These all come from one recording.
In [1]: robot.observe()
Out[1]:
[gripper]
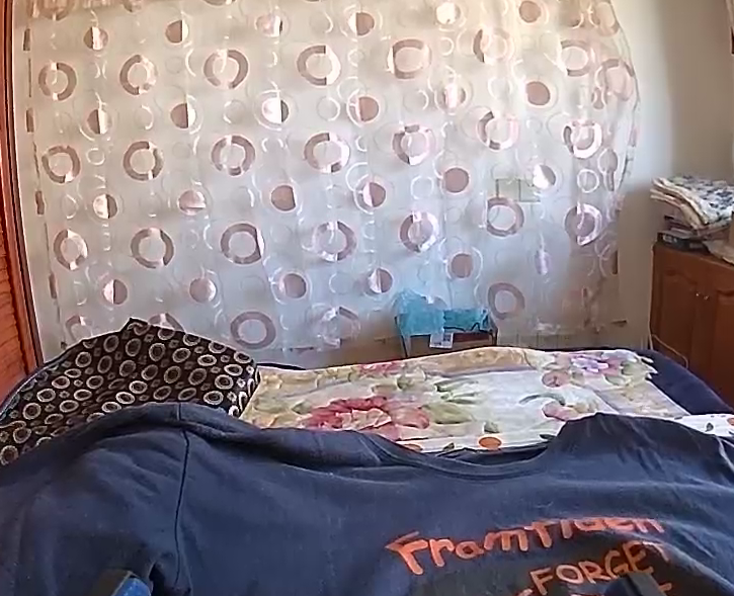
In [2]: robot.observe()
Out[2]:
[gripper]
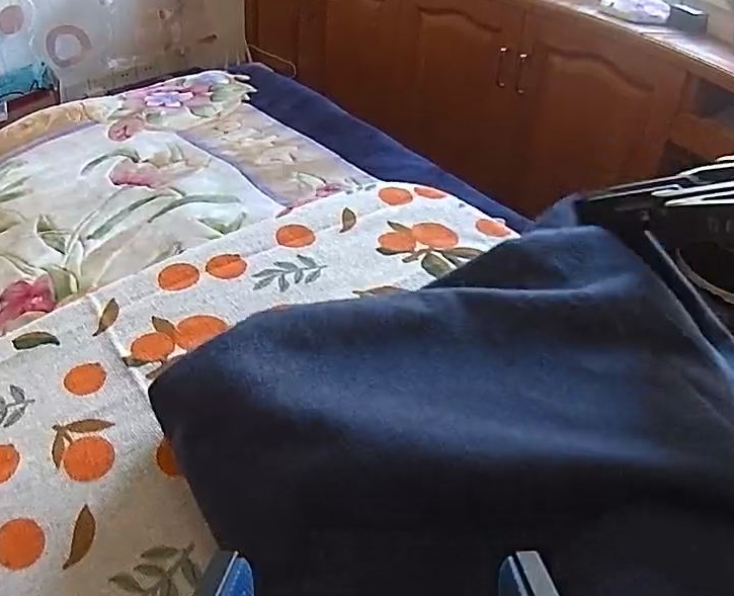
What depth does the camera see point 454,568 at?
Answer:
0.16 m
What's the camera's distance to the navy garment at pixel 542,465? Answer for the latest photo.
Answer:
0.16 m
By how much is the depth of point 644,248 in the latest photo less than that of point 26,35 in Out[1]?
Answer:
1.65 m
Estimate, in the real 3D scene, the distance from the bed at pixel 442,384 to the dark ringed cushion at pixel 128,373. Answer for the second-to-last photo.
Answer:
1.01 m
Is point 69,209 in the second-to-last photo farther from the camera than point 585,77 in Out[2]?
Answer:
yes
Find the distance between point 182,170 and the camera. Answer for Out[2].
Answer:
0.95 m
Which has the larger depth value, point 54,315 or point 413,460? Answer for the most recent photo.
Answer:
point 54,315
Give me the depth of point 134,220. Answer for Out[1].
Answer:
2.08 m
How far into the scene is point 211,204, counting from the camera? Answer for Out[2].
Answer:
0.87 m
